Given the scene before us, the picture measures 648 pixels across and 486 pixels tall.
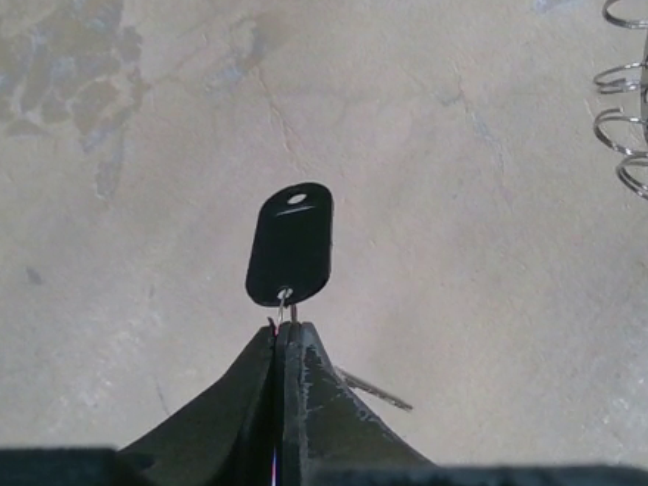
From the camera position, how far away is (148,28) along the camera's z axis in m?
0.331

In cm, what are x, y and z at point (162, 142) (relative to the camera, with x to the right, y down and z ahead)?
(-8.3, -5.2, 32.3)

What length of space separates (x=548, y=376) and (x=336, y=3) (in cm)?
21.0

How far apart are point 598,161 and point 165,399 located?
0.237m

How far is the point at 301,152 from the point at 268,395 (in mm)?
224

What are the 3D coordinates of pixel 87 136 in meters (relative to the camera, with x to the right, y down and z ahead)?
(-0.123, -0.056, 0.327)

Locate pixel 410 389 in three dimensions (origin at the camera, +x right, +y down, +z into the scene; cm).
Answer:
(4.0, 6.8, 29.6)

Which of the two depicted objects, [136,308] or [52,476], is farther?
[136,308]

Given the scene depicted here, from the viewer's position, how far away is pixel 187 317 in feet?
1.018

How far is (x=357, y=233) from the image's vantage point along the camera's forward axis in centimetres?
30.7

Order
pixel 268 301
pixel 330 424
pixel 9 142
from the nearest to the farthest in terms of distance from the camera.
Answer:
pixel 330 424
pixel 268 301
pixel 9 142

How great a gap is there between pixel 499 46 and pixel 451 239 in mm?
100

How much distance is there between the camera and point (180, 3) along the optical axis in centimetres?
33.1

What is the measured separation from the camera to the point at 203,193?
1.040ft

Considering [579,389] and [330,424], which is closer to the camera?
[330,424]

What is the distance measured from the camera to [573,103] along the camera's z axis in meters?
0.304

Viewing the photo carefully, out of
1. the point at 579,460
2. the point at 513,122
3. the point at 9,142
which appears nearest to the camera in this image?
the point at 579,460

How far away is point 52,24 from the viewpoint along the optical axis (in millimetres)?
337

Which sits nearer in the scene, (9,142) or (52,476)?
(52,476)

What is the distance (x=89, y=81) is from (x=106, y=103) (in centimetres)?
1.6

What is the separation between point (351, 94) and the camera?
12.42 inches

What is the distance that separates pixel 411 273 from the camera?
30.2 centimetres
